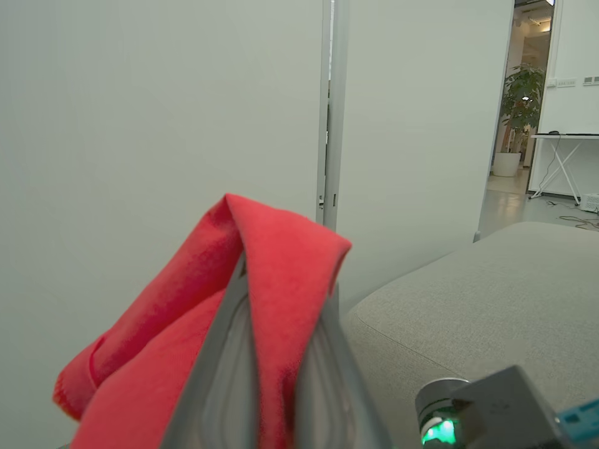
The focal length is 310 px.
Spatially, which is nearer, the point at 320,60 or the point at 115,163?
the point at 115,163

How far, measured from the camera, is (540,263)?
2.458 ft

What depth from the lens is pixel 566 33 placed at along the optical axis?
9.881ft

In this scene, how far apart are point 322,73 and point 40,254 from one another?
68.5 centimetres

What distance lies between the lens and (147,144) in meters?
0.51

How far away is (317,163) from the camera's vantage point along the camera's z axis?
0.78m

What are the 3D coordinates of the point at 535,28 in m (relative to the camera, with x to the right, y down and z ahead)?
(2.784, -2.312, 3.665)

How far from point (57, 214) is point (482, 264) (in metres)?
0.86

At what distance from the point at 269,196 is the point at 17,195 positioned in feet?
1.53

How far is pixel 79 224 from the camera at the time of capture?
1.529 ft

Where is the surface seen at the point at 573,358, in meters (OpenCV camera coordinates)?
(0.380, 0.186, 0.448)

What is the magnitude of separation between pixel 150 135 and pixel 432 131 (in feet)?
2.96

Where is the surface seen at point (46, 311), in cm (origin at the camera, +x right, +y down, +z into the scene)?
(-42.3, 14.8, 46.3)

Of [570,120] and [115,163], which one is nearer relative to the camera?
[115,163]

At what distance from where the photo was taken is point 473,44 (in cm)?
107.6

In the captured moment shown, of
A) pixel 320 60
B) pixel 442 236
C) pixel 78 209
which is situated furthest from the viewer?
pixel 442 236

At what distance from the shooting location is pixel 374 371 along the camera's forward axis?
52.5 centimetres

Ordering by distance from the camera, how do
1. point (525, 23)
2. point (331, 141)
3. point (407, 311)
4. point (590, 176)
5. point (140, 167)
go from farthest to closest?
point (525, 23), point (590, 176), point (331, 141), point (407, 311), point (140, 167)

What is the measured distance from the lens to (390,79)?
868 mm

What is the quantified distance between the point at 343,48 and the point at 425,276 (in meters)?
0.57

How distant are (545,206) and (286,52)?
3674 millimetres

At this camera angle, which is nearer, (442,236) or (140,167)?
(140,167)

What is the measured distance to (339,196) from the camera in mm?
862
